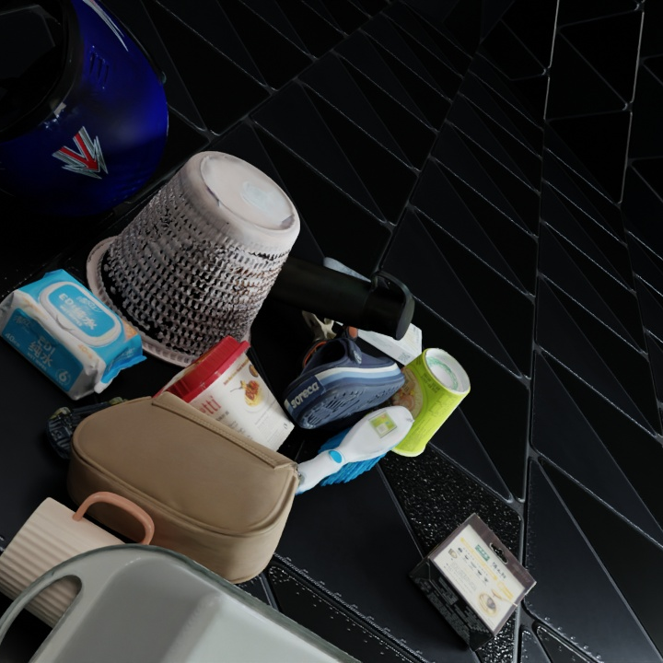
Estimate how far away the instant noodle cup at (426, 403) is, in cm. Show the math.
Opposite edges: (460, 363), (392, 451)
True size ≈ 15.0 cm
Size in pixels = √((460 − 392)² + (451 − 363)²) = 111 px
Focal length ≈ 840 px
Depth = focal length × true size / size in pixels = 840 × 15.0 / 111 = 113.5 cm
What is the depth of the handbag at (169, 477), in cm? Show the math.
Opposite edges: (79, 423), (282, 533)
True size ≈ 20.9 cm
Size in pixels = √((282 − 79)² + (533 − 423)²) = 231 px
Depth = focal length × true size / size in pixels = 840 × 20.9 / 231 = 76.0 cm
